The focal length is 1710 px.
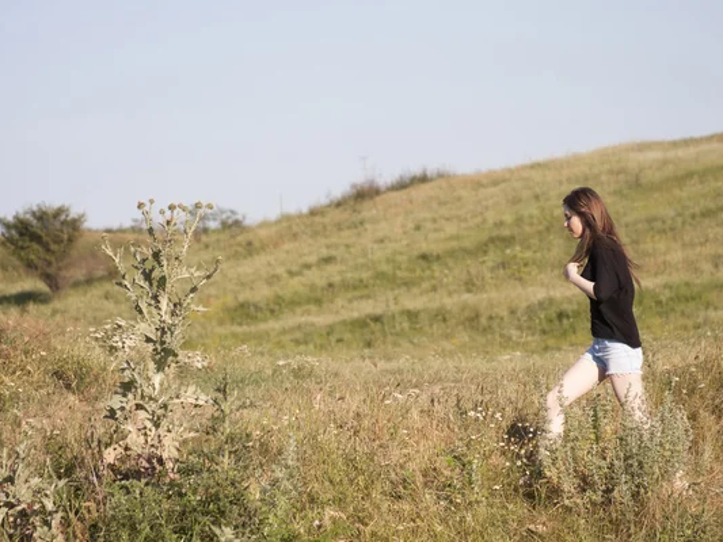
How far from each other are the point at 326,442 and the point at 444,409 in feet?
7.85

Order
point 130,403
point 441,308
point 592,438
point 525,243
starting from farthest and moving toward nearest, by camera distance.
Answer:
point 525,243 > point 441,308 > point 592,438 > point 130,403

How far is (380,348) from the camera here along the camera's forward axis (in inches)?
1623

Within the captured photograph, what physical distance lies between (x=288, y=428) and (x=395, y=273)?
4483 cm

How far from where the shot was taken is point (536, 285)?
51.0 m

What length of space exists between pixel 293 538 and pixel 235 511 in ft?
3.15

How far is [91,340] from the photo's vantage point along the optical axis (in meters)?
23.3

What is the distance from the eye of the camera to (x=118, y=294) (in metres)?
62.0

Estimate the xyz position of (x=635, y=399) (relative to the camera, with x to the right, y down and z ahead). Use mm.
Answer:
(1948, 911, 12113)

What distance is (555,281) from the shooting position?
168 ft

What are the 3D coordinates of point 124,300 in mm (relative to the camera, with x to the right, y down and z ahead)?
(-8359, 1027, 60187)

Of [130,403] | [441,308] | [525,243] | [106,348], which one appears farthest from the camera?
[525,243]

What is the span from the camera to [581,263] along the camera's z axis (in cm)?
1307

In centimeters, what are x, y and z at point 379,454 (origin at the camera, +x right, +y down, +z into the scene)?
(14, 141, 1309)

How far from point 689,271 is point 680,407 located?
35.4 metres

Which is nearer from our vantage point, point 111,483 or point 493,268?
point 111,483

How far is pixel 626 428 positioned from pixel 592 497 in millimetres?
593

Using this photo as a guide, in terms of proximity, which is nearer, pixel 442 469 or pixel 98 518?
pixel 98 518

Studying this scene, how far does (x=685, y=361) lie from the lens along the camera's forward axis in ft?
59.6

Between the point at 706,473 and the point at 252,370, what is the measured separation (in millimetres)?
10286

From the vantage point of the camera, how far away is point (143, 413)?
10218 mm

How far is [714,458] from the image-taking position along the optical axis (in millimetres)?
13502
